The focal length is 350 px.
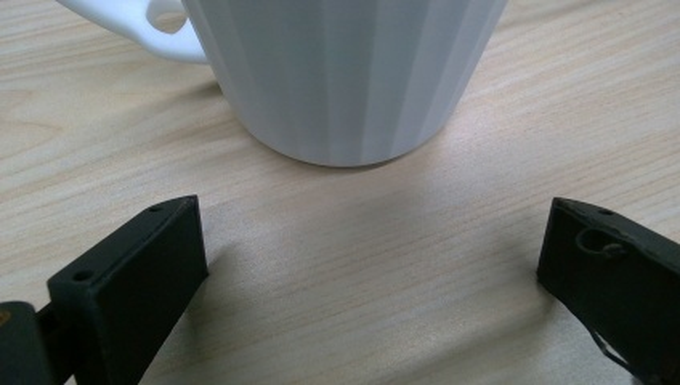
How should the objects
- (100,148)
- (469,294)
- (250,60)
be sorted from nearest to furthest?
1. (250,60)
2. (469,294)
3. (100,148)

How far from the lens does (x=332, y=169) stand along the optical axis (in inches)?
4.47

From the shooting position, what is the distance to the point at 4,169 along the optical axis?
0.115 metres

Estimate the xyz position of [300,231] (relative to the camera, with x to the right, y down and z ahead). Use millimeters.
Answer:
(-12, 12, 104)

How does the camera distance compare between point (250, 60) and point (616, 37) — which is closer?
point (250, 60)

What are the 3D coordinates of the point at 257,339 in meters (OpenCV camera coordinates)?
(-0.022, 0.039, 0.092)

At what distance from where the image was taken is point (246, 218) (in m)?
0.106

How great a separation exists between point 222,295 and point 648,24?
0.625ft

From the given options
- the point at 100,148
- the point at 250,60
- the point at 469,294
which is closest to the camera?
the point at 250,60

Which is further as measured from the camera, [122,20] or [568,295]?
[122,20]

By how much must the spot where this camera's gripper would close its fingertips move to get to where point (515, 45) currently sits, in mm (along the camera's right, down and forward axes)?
(60, -65, 23)

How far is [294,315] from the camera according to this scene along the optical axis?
94 millimetres

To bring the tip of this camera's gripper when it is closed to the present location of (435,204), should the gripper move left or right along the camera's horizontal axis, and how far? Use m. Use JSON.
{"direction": "right", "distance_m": 0.020}

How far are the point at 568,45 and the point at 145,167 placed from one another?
0.537 ft

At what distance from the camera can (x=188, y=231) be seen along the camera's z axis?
0.079 metres

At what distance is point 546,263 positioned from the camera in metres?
0.088

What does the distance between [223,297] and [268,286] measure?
0.013m

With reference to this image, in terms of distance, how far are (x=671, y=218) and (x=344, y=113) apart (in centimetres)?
10.4

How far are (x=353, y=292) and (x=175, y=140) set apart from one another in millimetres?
79

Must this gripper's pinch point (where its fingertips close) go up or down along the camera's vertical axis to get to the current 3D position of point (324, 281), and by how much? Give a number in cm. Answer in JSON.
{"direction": "down", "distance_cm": 1.8}

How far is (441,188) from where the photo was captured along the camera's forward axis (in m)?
0.110

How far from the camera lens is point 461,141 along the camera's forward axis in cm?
11.7

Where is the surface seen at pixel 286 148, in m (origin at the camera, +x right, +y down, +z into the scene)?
(-0.016, -0.013, 0.105)

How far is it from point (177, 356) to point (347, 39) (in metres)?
0.088

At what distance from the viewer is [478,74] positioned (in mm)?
130

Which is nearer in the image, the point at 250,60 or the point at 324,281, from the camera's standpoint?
the point at 250,60

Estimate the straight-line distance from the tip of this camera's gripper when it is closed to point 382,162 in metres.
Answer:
0.018
